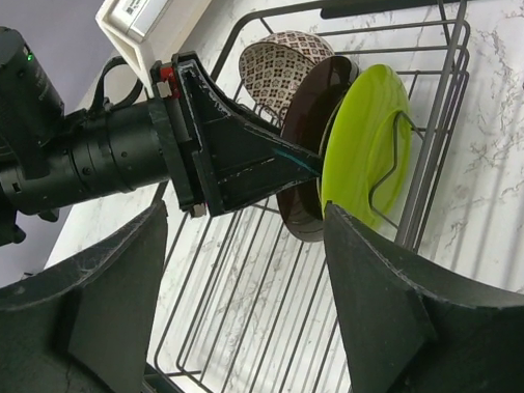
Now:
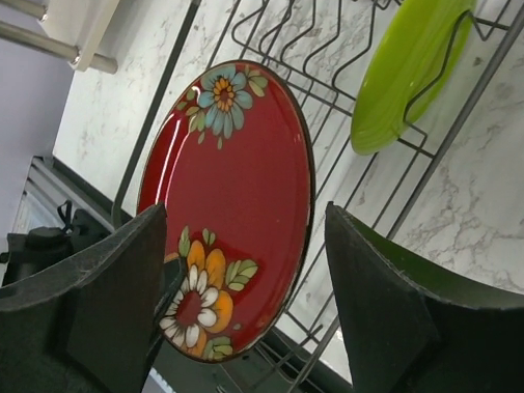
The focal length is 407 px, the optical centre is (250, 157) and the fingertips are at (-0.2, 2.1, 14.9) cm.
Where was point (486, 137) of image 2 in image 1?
[451, 234]
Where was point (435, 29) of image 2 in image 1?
[375, 125]
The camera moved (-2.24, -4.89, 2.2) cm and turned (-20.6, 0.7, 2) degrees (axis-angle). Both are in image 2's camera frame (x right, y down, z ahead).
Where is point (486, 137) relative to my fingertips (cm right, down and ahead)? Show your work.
Match in image 1: (451, 234)
Lens distortion: small
With the camera's turn undone = (451, 234) rotated by (20.6, -0.7, -2) degrees = (445, 79)
Parallax in y = 79 - 137 = -58 px
Pixels from centre = 79 - 157 = -78 px
Depth = (focal length · move down - pixels from centre · move ahead) / parallax = (407 · (-4.89) - (-78) · 2.2) / (-58) = (-1990.23 - (-171.6)) / (-58) = -1818.63 / (-58) = 31.4 cm
Right of the camera ≈ 18.4 cm
Down from the camera ≈ -1.6 cm
Offset = (right, down, depth) - fingertips = (18.4, -1.6, 31.4) - (-0.2, 2.1, 14.9) = (18.6, -3.7, 16.5) cm
If I closed now, would that point be between the fingertips? no
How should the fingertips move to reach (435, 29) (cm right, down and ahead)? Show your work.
Match in image 1: (375, 125)
Lens distortion: small
With the camera's turn undone = (375, 125) rotated by (20.6, -0.7, -2) degrees = (378, -38)
Parallax in y = -38 - 29 = -67 px
Pixels from centre = -38 - 157 = -195 px
Depth = (focal length · move down - pixels from centre · move ahead) / parallax = (407 · (-4.89) - (-195) · 2.2) / (-67) = (-1990.23 - (-429)) / (-67) = -1561.23 / (-67) = 23.3 cm
Right of the camera = (x - centre x) · depth / focal length = (435 - 250) · 23.3 / 407 = 10.6 cm
Down from the camera = (y - centre y) · depth / focal length = (29 - 157) · 23.3 / 407 = -7.3 cm
Offset = (right, down, depth) - fingertips = (10.6, -7.3, 23.3) - (-0.2, 2.1, 14.9) = (10.8, -9.4, 8.4) cm
If I closed now, would that point be between the fingertips? no
